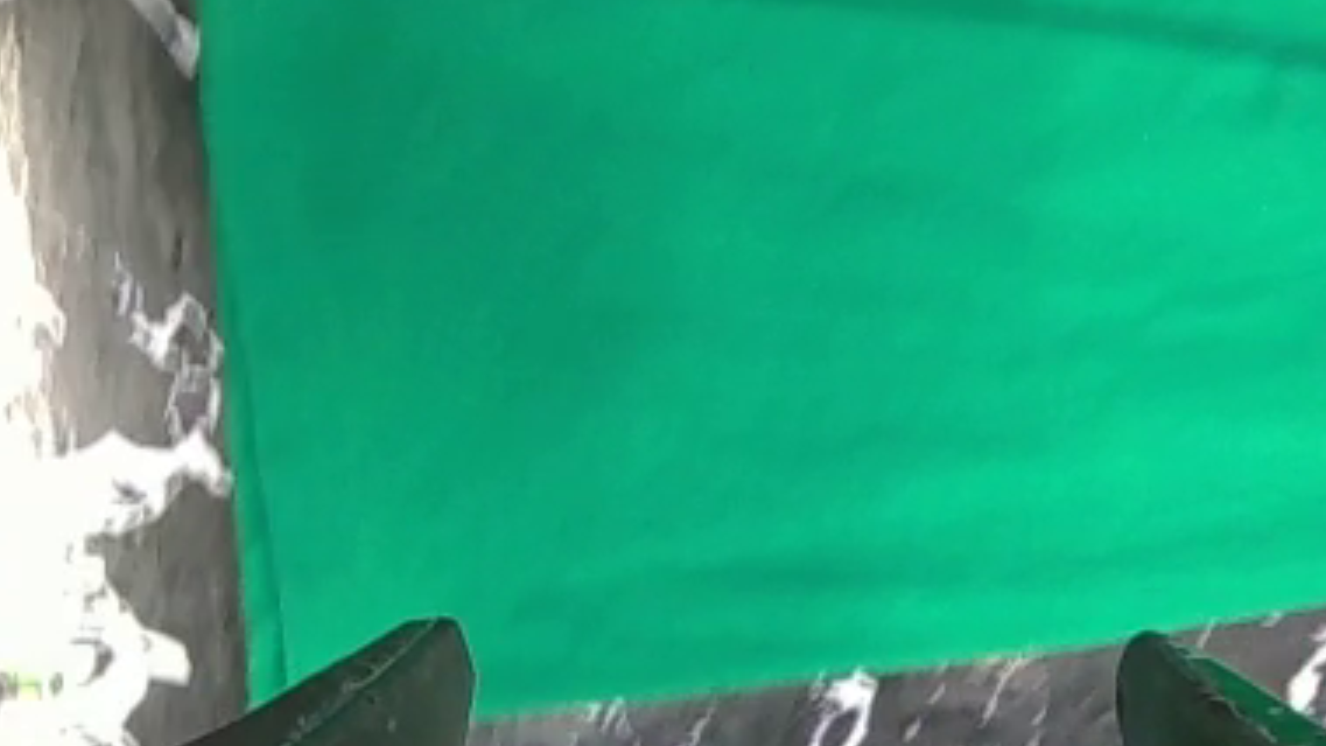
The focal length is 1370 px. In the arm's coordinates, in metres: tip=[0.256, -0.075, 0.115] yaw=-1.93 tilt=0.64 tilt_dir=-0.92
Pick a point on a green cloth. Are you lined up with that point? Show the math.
Green cloth: at (925, 145)
Where the gripper would land, going straight down: (584, 420)
Gap right in the image ≈ 0.063 m
Gap up in the image ≈ 0.046 m
Image right, in the arm's axes = (cos(yaw), sin(yaw)) = (cos(-1.93), sin(-1.93)) = (-0.352, -0.936)
Image up, in the arm's axes = (-sin(yaw), cos(yaw)) = (0.936, -0.352)
Move = gap right × image right + gap up × image up = 0.063 × (-0.352, -0.936) + 0.046 × (0.936, -0.352) = (0.021, -0.075) m
Target = tip + move = (0.256, -0.075) + (0.021, -0.075) = (0.277, -0.150) m
Distance to move = √(0.021² + (-0.075)²) = 0.078 m
Lined up (within 0.02 m)? 0.078 ≥ 0.02, so no
